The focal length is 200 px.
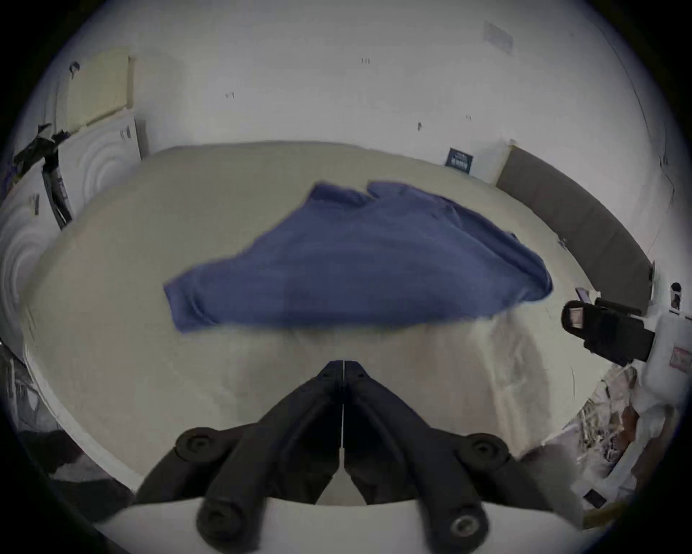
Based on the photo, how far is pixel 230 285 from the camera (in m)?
0.209

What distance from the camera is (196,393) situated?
13.3 centimetres

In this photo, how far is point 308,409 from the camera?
0.069 meters

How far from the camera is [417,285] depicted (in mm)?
255

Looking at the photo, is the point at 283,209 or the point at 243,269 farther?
the point at 283,209

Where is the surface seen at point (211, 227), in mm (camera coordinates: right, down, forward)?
(-219, -82, 281)

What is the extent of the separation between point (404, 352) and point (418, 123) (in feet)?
3.625

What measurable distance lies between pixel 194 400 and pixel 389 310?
0.223m

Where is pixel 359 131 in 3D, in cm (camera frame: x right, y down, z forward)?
(6.3, -71.6, 83.8)

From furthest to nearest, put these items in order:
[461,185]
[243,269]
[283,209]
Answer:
[461,185] > [283,209] > [243,269]

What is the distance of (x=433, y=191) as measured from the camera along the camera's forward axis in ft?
1.791

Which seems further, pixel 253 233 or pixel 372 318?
pixel 253 233

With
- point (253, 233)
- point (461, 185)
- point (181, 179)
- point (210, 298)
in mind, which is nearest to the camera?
point (210, 298)

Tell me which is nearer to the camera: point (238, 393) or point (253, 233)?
point (238, 393)

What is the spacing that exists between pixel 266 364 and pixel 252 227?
0.214m

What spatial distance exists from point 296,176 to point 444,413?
0.535 m

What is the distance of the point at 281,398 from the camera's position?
15.0 centimetres

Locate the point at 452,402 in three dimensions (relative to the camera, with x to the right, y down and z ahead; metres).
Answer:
(0.109, 0.128, 0.166)

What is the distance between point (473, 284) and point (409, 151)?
94.6cm

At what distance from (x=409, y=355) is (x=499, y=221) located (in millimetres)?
582

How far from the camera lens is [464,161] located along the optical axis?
94.4 cm

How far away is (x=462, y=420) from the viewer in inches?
6.00

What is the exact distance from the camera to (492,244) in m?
0.352
